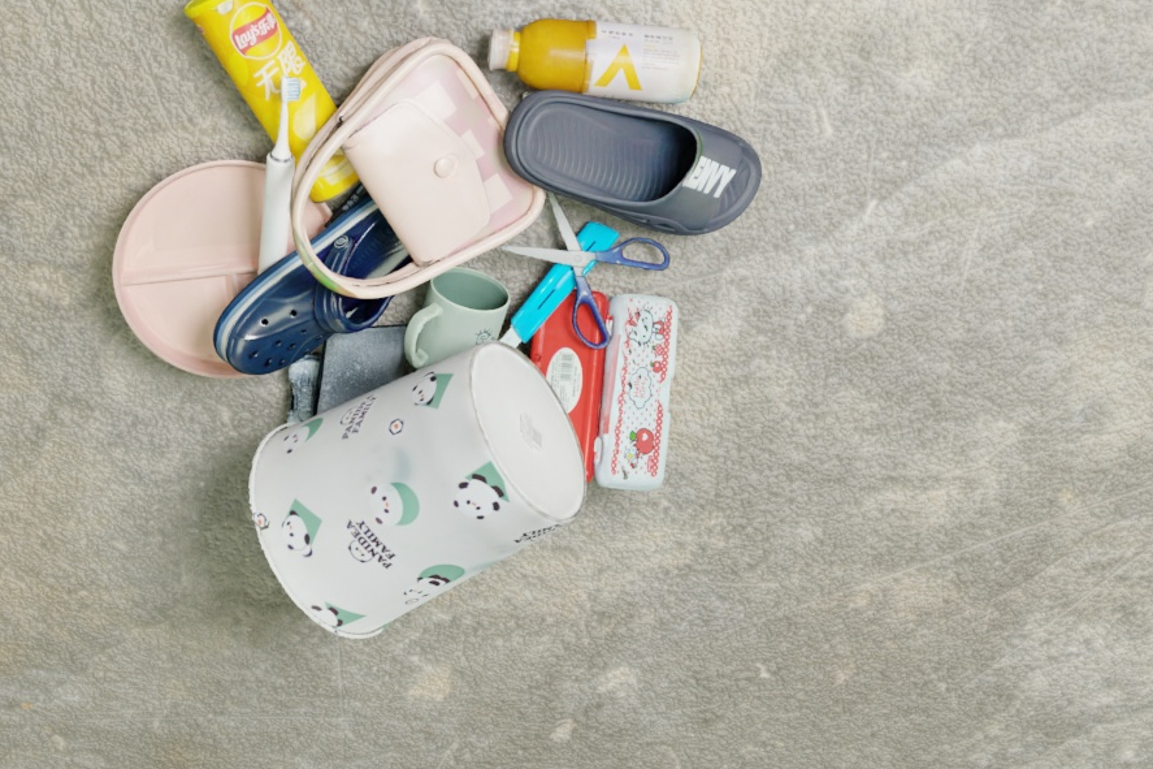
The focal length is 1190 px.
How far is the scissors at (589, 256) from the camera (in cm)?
117.9
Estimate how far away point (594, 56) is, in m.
1.046
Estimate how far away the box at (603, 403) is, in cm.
122.1
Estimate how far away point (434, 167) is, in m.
1.030
